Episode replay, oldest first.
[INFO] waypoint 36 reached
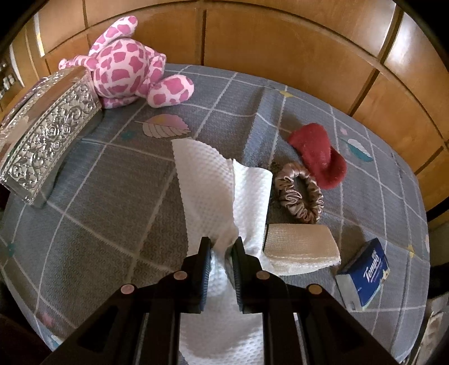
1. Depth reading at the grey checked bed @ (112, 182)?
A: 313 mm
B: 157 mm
B
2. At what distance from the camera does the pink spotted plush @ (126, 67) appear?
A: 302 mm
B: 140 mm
B
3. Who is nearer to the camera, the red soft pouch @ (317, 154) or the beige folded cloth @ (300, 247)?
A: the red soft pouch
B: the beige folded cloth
B
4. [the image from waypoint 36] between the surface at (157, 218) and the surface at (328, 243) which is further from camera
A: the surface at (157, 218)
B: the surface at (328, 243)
A
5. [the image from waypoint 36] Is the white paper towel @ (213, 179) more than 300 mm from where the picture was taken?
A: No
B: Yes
A
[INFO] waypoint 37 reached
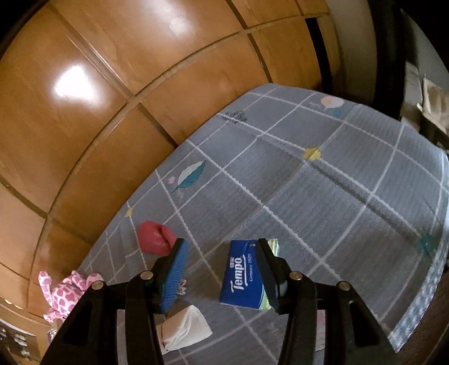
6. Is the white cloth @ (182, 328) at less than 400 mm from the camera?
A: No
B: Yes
B
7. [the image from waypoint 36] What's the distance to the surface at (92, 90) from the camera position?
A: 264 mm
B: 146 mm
B
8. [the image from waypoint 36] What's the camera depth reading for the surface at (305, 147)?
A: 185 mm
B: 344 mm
A
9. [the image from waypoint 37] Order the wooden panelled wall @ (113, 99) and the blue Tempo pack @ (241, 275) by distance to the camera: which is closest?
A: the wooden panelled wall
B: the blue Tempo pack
B
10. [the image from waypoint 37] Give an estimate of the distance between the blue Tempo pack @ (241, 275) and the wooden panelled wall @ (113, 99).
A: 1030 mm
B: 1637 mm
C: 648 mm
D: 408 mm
D
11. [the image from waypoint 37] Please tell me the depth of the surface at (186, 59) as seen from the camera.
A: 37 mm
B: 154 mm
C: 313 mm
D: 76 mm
C
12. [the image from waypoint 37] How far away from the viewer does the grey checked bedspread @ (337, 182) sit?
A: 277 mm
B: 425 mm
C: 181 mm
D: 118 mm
C
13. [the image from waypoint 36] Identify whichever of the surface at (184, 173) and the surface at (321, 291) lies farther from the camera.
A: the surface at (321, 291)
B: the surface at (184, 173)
B
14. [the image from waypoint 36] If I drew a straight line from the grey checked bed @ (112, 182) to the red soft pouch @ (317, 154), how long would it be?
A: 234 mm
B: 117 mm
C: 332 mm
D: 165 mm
A
